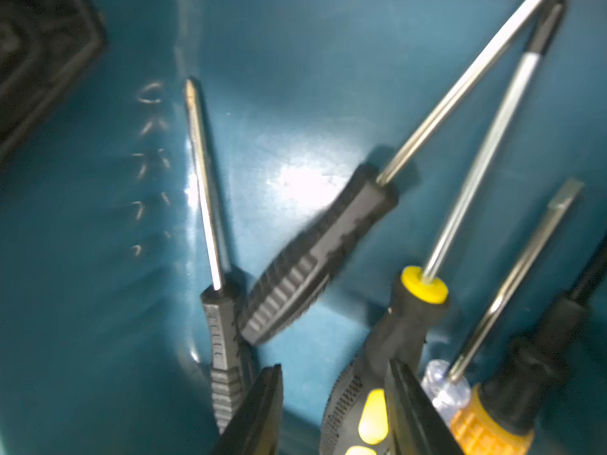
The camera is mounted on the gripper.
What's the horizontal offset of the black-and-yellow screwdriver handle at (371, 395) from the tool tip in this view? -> 0.014 metres right
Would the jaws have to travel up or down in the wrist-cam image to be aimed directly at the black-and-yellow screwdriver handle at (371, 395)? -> down
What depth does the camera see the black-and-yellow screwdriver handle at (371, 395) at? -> 0.112 metres
